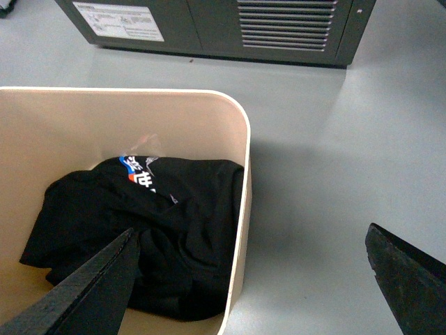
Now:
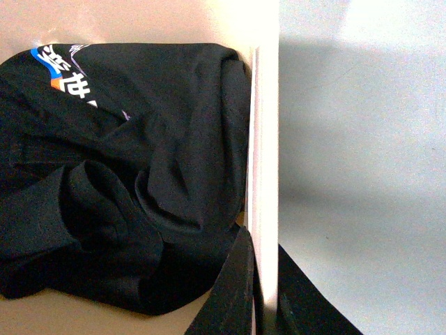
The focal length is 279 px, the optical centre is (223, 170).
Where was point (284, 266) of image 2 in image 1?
on the gripper
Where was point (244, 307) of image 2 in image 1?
on the gripper
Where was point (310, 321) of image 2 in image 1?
on the gripper
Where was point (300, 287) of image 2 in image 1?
on the gripper
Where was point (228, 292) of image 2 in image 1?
on the gripper
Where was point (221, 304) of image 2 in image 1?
on the gripper
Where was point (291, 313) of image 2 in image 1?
on the gripper
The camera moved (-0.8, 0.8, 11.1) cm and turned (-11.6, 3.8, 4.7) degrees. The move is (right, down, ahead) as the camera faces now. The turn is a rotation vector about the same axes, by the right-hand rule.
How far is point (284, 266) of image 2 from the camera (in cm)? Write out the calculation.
In image 1: it moves with the camera, so can't triangulate
Depth ≈ 7.4 cm
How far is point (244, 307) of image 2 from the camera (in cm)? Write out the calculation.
In image 1: it moves with the camera, so can't triangulate
Depth ≈ 6.4 cm
